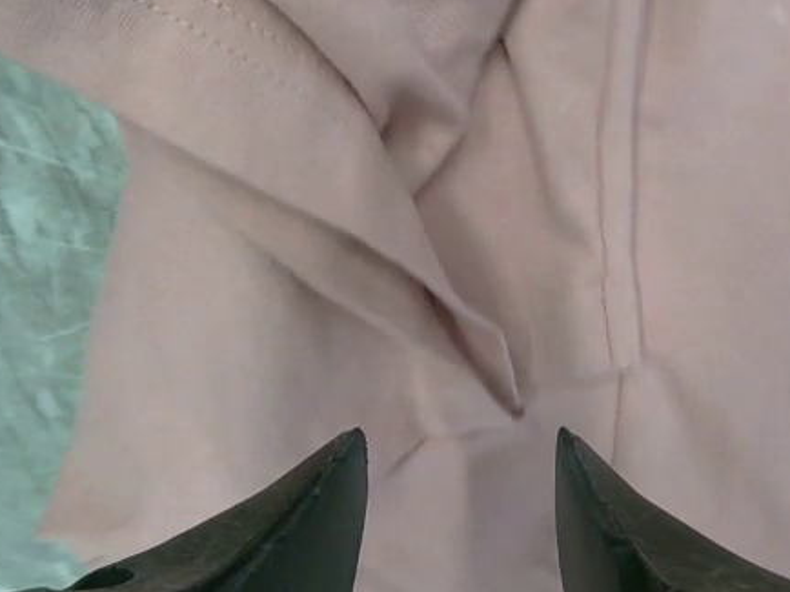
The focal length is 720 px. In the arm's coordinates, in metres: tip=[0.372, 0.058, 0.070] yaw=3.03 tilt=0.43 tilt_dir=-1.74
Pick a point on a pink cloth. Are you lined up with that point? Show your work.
Pink cloth: pixel (663, 204)
Where the gripper would land: (459, 368)
Gap right in the image ≈ 0.054 m
Gap up in the image ≈ 0.036 m
Image right, in the arm's axes = (cos(yaw), sin(yaw)) = (cos(3.03), sin(3.03)) = (-0.994, 0.111)
Image up, in the arm's axes = (-sin(yaw), cos(yaw)) = (-0.111, -0.994)
Move = gap right * image right + gap up * image up = 0.054 * (-0.994, 0.111) + 0.036 * (-0.111, -0.994) = (-0.058, -0.030) m
Goal = tip + move = (0.372, 0.058) + (-0.058, -0.030) = (0.314, 0.028) m
Length of the move = sqrt((-0.058)^2 + (-0.030)^2) = 0.065 m
Lined up (within 0.02 m)? 0.065 >= 0.02, so no
